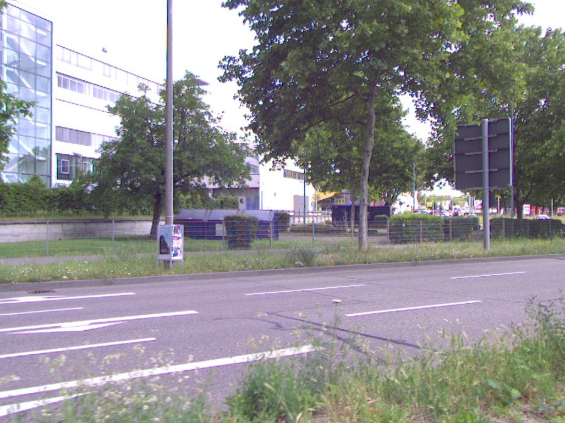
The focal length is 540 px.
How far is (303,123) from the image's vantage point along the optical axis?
64.6ft

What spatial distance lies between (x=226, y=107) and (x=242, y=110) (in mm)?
1393

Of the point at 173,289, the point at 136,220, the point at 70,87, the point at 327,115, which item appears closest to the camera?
the point at 173,289

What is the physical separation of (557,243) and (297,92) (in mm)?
11991

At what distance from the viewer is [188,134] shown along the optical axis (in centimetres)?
3105

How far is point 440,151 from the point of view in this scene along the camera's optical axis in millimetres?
41790

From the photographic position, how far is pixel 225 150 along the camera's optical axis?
30.5 metres

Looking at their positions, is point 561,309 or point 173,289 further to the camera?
point 173,289

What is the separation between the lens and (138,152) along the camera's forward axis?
29617 mm

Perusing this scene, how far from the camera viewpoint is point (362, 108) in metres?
21.5

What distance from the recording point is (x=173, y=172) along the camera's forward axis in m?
33.9

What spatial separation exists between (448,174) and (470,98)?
23039 millimetres

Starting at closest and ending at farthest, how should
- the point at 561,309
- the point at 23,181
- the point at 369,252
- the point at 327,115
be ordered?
the point at 561,309, the point at 369,252, the point at 327,115, the point at 23,181

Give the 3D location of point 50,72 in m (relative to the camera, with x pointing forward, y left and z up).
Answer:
(14.10, 6.25, 3.60)

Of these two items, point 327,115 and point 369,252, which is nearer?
point 369,252

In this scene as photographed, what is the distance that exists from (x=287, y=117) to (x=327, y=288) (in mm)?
10721

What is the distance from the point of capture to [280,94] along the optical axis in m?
18.7

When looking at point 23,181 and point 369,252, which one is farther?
point 23,181

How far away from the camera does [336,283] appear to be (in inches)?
461

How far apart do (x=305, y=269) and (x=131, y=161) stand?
58.1 ft

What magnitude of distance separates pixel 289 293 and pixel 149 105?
22.3 metres

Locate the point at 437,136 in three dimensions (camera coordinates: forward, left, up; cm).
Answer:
(4148, -1156, 542)

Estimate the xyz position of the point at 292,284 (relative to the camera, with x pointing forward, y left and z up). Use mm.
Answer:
(11549, -186, -1477)
